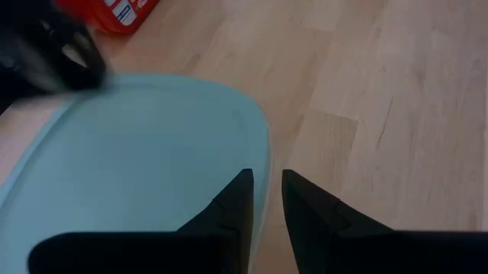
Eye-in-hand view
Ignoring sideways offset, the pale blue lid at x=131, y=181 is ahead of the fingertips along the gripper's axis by 8.8 centimeters.
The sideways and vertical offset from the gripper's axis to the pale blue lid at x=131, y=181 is 10.8 centimeters left and 5.0 centimeters down.
